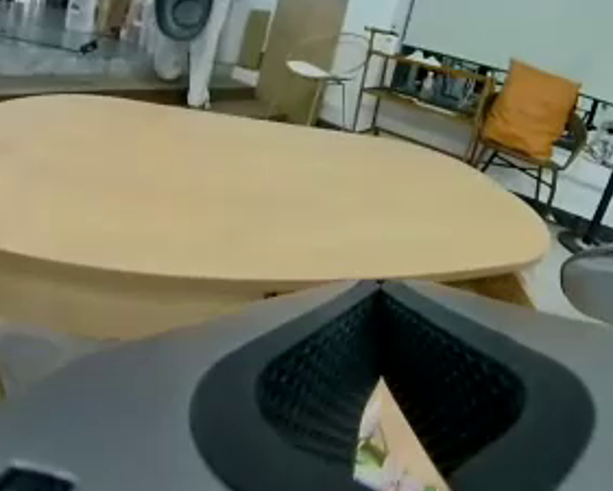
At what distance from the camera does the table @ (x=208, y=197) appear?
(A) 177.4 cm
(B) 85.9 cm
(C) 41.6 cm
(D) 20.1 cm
(C)
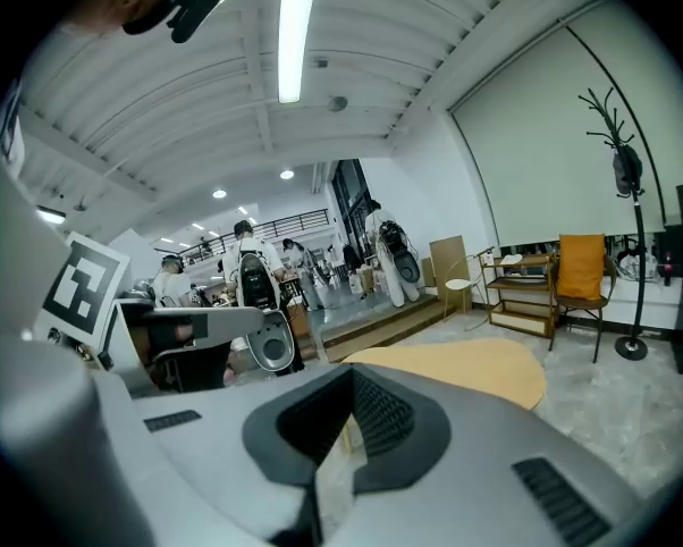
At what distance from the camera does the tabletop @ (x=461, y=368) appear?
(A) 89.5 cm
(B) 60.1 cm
(B)
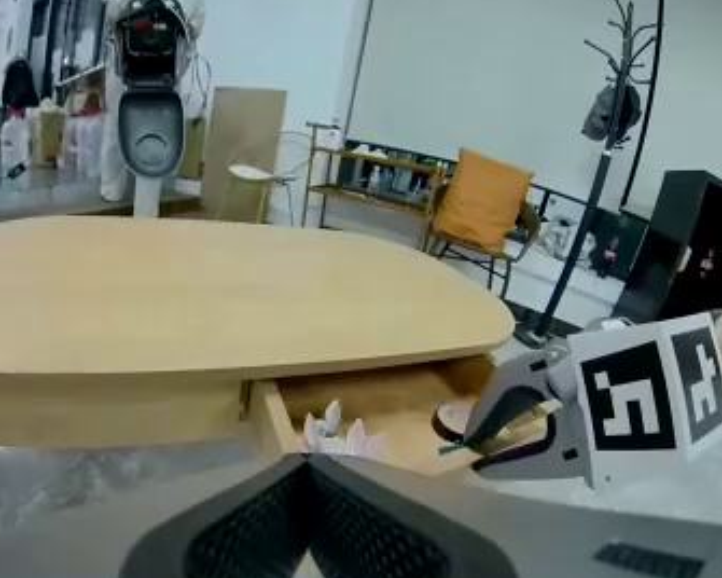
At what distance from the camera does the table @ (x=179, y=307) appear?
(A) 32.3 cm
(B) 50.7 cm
(A)
